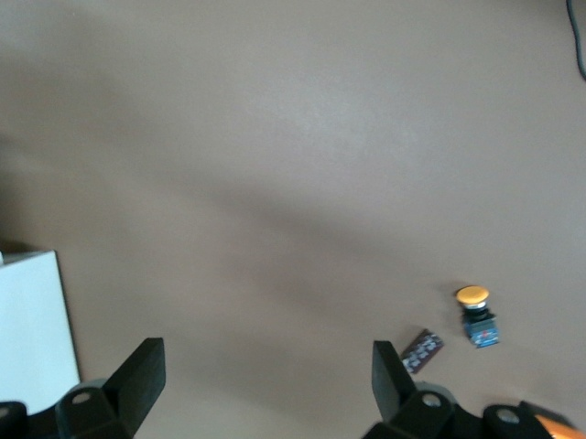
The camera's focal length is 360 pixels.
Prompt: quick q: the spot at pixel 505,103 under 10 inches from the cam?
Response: no

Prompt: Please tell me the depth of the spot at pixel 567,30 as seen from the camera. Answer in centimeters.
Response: ~44 centimeters

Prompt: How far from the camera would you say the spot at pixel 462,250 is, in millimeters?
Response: ~495 millimeters

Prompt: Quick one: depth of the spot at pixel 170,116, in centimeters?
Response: ~49 centimeters

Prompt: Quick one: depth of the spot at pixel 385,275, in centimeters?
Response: ~51 centimeters

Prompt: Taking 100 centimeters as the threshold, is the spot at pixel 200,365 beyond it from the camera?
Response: no

